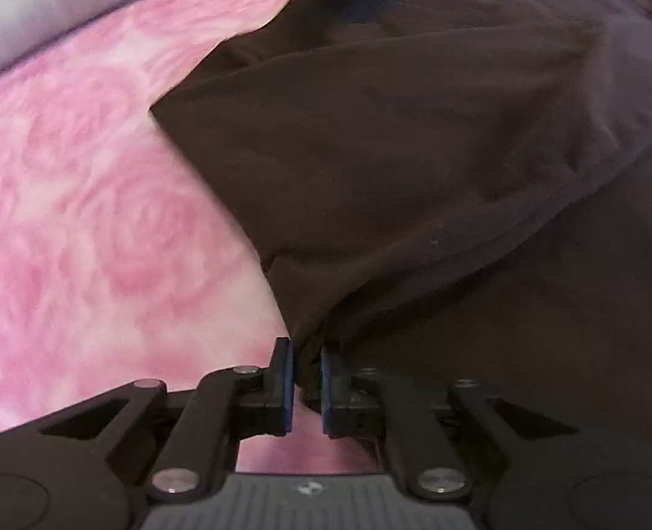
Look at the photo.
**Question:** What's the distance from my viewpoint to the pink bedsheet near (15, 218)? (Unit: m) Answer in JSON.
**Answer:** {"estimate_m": 0.240}

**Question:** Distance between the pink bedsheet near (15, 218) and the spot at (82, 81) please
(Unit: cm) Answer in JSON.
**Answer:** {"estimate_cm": 13.3}

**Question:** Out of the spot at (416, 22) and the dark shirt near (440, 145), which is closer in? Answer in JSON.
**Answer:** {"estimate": "dark shirt near (440, 145)"}

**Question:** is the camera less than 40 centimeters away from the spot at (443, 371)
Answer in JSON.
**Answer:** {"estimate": true}

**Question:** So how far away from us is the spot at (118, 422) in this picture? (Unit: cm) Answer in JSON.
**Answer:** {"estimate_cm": 7.4}

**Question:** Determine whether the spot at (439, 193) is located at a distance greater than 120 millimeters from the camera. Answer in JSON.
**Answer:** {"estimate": true}

